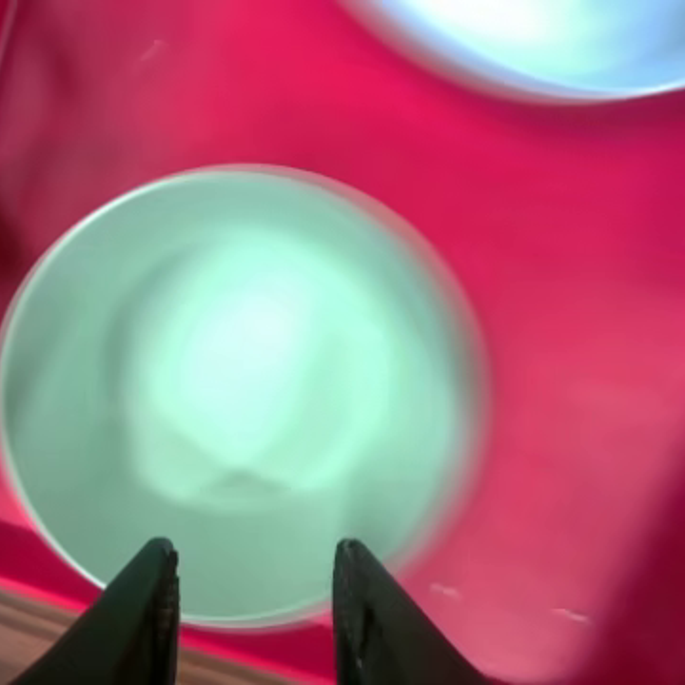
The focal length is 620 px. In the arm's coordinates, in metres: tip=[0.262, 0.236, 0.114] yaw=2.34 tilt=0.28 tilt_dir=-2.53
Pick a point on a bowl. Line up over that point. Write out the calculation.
Bowl: at (231, 389)
Going straight down, the gripper lands at: (241, 390)
Error right in the image: about -0.004 m
Error up in the image: about 0.001 m
Image right, in the arm's axes = (cos(yaw), sin(yaw)) = (cos(2.34), sin(2.34)) = (-0.696, 0.718)
Image up, in the arm's axes = (-sin(yaw), cos(yaw)) = (-0.718, -0.696)
Move = error right * image right + error up * image up = -0.004 * (-0.696, 0.718) + 0.001 * (-0.718, -0.696) = (0.002, -0.004) m
Target = tip + move = (0.262, 0.236) + (0.002, -0.004) = (0.264, 0.232) m
Length of the move = sqrt(0.002^2 + (-0.004)^2) = 0.004 m
Lined up to begin with (within 0.02 m)? 0.004 < 0.02, so yes
